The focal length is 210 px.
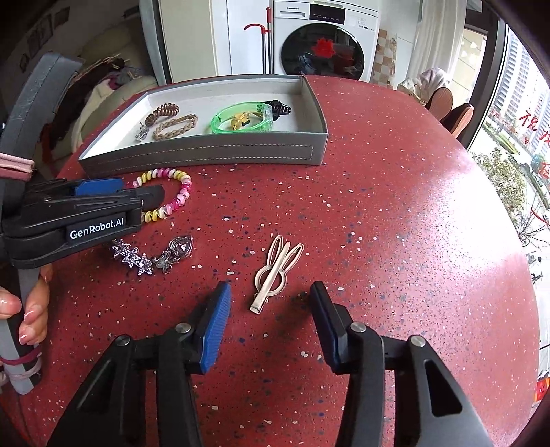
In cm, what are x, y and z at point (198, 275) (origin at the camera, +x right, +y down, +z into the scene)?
(-4.7, 2.7, 13.5)

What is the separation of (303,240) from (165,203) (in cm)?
12.2

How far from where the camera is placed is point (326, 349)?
0.077 metres

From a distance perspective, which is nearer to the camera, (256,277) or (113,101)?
(256,277)

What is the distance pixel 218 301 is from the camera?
3.81 inches

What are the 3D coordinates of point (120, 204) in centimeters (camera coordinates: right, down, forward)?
(-8.4, -1.7, 9.8)

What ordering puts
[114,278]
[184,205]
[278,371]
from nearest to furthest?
[278,371] < [114,278] < [184,205]

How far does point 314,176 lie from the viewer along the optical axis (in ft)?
0.605

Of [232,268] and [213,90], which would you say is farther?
[213,90]

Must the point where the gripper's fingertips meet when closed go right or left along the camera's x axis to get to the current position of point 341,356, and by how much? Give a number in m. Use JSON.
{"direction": "right", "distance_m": 0.026}

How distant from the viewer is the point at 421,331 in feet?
0.353

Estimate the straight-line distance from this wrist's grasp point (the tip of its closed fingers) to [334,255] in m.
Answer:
0.052

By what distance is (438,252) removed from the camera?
0.461 ft

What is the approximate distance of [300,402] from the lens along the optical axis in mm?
91

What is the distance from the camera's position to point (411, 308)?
0.386ft

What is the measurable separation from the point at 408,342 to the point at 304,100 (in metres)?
0.319

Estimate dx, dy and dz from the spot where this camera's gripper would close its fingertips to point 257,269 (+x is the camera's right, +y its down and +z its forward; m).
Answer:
(-0.009, -0.014, 0.008)

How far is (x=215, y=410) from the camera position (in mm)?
88

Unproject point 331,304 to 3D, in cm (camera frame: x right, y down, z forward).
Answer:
(2.9, 3.3, 9.3)

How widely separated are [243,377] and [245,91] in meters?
0.381

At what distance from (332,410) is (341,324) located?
2.58 inches

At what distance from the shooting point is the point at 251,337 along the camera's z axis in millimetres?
113

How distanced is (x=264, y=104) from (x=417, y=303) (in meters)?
0.255

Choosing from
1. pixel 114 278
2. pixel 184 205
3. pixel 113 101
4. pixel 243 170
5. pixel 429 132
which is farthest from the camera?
pixel 113 101

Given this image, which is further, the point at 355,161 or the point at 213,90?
the point at 213,90

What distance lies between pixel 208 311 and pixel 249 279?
48 mm

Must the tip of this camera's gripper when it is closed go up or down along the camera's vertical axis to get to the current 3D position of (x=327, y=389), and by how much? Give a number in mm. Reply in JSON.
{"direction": "down", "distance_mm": 52}
